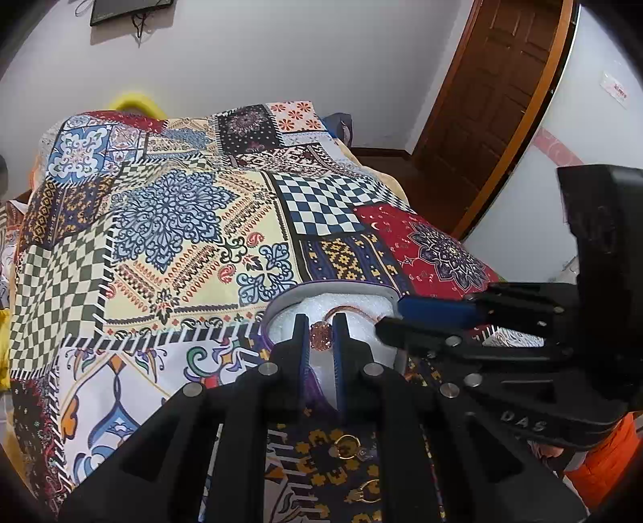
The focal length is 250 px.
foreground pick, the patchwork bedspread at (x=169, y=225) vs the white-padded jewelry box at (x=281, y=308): The white-padded jewelry box.
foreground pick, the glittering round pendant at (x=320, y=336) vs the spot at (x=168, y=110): The glittering round pendant at (x=320, y=336).
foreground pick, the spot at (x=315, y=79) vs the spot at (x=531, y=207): The spot at (x=531, y=207).
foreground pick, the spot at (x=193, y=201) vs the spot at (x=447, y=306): The spot at (x=447, y=306).
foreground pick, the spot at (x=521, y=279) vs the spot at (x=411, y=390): The spot at (x=411, y=390).
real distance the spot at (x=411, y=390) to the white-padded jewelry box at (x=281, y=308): 11.0 cm.
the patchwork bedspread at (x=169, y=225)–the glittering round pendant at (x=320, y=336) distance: 16.6 cm.
